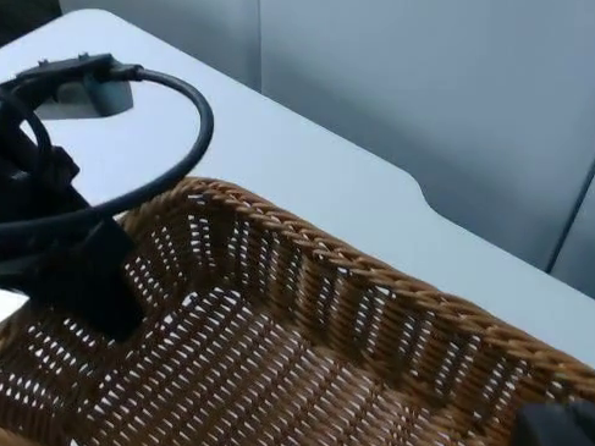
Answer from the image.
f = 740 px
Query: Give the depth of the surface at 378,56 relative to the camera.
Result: 72.5 cm
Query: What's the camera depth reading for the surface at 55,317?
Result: 45.6 cm
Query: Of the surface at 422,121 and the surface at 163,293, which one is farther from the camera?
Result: the surface at 422,121
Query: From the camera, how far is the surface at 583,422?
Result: 10.9 cm
